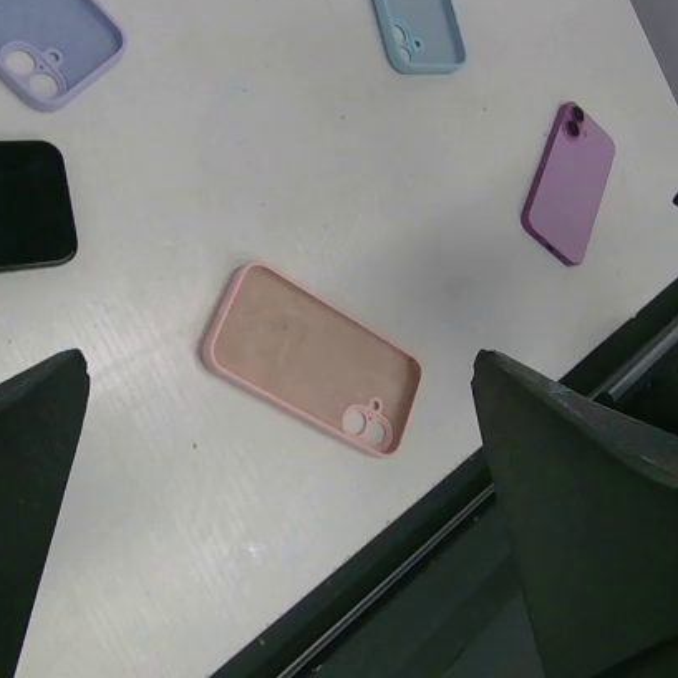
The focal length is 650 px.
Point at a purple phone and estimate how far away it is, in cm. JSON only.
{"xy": [564, 201], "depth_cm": 55.5}
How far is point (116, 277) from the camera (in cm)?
37.0
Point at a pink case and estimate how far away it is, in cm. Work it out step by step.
Location: (284, 345)
Opposite edges: (290, 411), (340, 314)
Apparent size = √((340 − 290)² + (411 − 314)²) = 109 px
Real size ≈ 7.4 cm
Depth = focal length × real size ÷ apparent size = 650 × 7.4 ÷ 109 = 44.1 cm
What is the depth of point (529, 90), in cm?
56.8
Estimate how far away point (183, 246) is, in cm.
39.2
